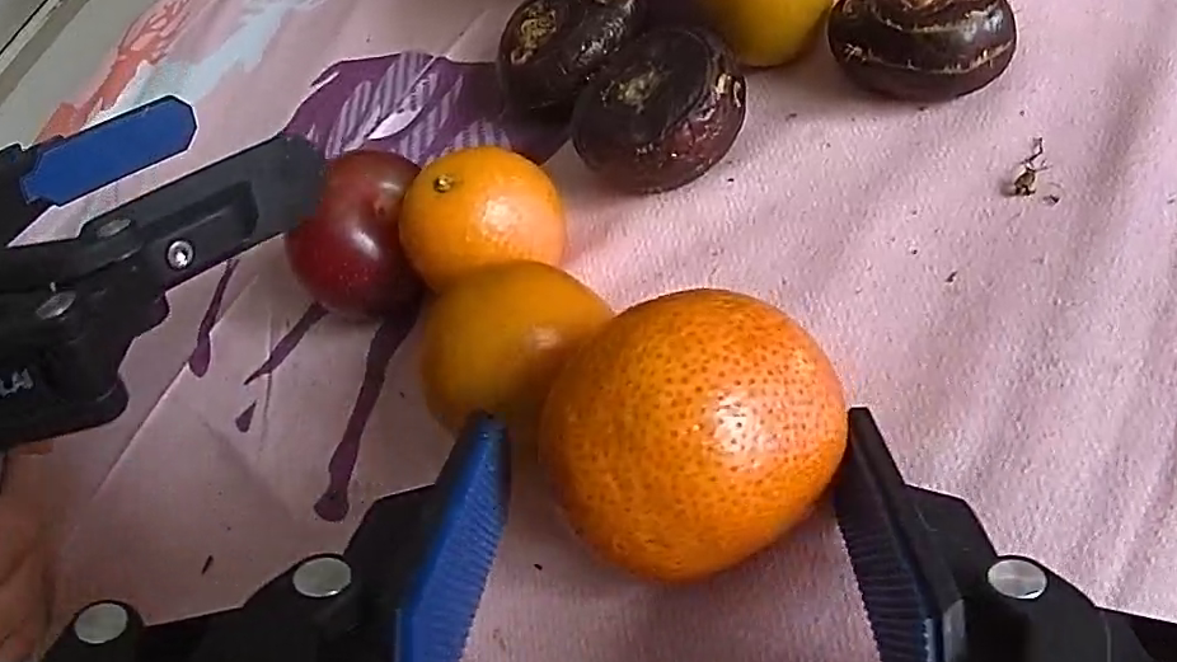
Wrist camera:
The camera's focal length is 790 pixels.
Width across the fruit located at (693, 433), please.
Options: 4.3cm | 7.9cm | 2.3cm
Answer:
4.3cm
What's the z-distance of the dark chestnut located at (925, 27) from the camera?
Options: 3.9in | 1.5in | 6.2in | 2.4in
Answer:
6.2in
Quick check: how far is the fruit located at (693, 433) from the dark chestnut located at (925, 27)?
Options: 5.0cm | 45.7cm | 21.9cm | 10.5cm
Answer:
10.5cm
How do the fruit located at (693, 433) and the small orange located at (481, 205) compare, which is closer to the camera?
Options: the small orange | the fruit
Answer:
the fruit
